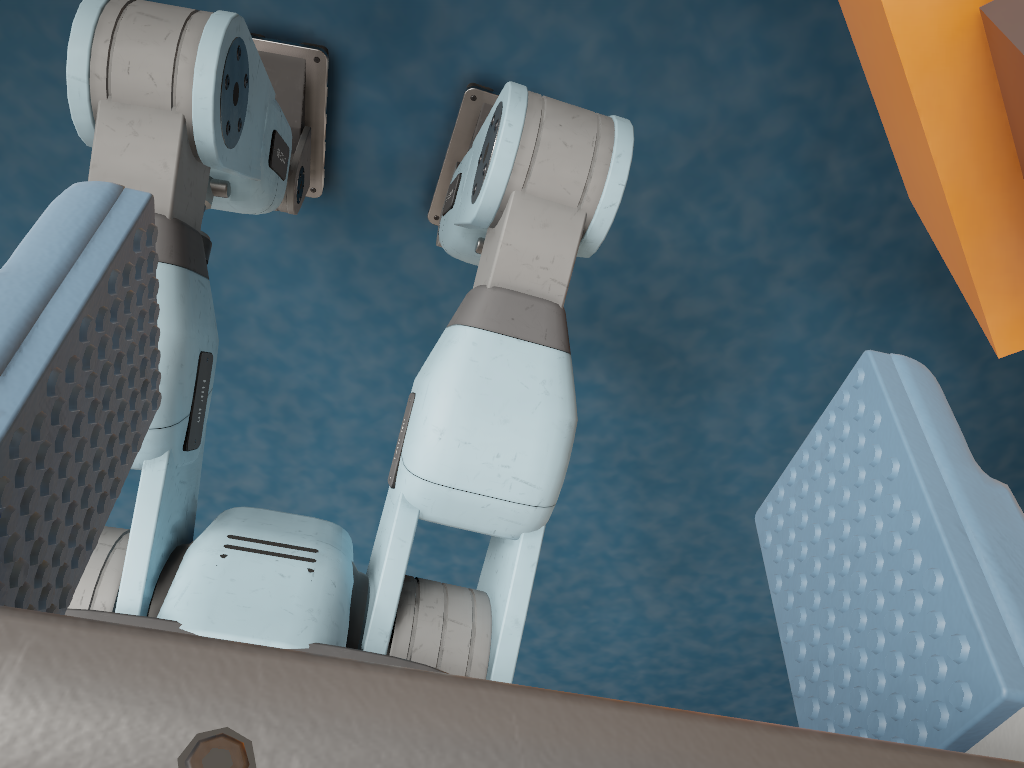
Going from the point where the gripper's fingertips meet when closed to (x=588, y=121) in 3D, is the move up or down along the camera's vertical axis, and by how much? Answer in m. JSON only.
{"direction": "up", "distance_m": 0.225}

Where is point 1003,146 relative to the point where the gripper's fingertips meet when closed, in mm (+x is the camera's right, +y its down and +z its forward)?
(136, -64, 118)

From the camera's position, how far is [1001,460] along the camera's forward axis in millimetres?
1725

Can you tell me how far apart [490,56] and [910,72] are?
1062 mm

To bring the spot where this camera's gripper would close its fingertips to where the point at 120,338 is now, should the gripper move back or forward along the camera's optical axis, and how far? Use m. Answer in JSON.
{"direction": "back", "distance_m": 0.024}

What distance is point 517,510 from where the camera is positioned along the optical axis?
74.8 centimetres

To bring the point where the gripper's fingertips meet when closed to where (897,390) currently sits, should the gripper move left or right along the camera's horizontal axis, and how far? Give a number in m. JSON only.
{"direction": "right", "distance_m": 0.053}

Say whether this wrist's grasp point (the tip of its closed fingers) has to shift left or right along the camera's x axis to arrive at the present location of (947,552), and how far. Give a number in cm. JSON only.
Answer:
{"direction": "right", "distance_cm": 5.0}

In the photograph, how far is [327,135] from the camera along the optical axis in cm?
131.2

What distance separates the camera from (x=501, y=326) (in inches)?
29.81

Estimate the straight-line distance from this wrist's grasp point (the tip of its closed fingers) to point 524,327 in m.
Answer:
0.633

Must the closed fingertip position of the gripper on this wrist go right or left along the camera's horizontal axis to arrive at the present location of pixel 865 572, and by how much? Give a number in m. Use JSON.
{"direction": "right", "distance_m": 0.047}

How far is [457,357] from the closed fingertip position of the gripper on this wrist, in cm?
61.2

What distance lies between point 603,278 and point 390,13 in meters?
0.518

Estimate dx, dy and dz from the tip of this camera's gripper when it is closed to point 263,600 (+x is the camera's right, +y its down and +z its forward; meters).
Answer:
(-0.185, 0.164, 0.555)

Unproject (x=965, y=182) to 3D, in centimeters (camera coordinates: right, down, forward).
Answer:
(12.8, -5.7, 25.7)

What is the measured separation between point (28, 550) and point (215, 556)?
65.9cm

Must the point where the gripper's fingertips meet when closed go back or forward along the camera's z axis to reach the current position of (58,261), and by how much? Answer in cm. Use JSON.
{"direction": "back", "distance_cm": 3.3}

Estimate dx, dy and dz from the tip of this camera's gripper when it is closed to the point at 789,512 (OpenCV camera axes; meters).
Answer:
(0.044, 0.020, 0.006)

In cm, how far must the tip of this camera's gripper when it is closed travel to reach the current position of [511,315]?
63.5
